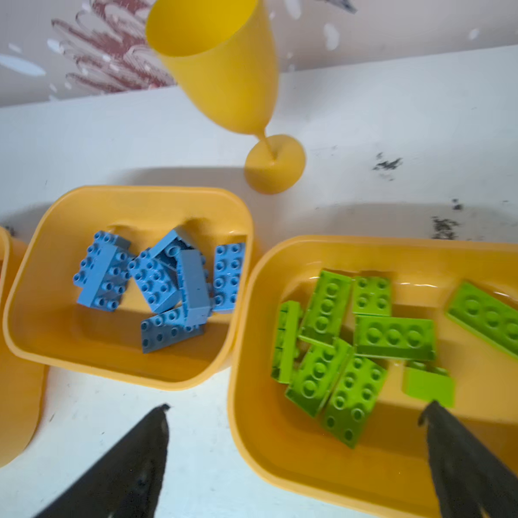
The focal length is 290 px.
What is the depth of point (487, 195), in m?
0.279
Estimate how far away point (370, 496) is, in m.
0.178
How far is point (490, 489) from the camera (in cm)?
6.3
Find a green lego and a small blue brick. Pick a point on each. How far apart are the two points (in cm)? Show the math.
Green lego: at (499, 324), depth ~ 23.2 cm
Small blue brick: at (228, 257), depth ~ 29.5 cm
Difference across the image ~ 23.5 cm
Depth difference = 29.5 - 23.2 = 6.3 cm
Distance = sqrt(difference across the image**2 + depth difference**2) = sqrt(23.5**2 + 6.3**2) = 24.3 cm
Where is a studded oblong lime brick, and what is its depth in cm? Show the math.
Pixel: (387, 337)
Edge pixels: (354, 335), (436, 340)
Size in the image = sqrt((436 - 354)**2 + (340 - 335)**2) = 82 px
Real size ~ 6.6 cm
Distance = focal length * real size / size in the image = 290 * 6.6 / 82 = 23.3 cm
